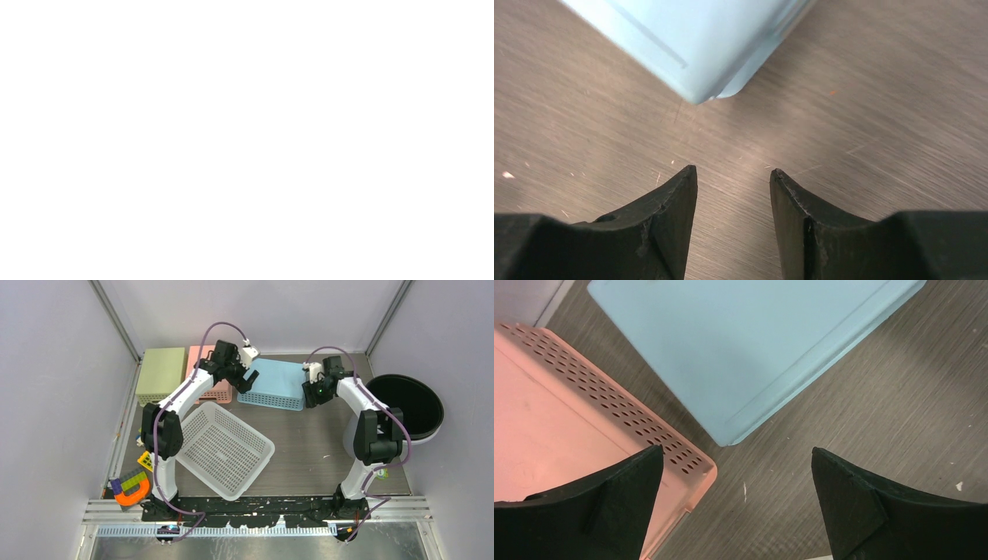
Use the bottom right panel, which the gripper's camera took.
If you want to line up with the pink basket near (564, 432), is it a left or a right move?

Left.

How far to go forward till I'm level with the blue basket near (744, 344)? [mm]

102mm.

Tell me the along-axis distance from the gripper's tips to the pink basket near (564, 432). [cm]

5.8cm.

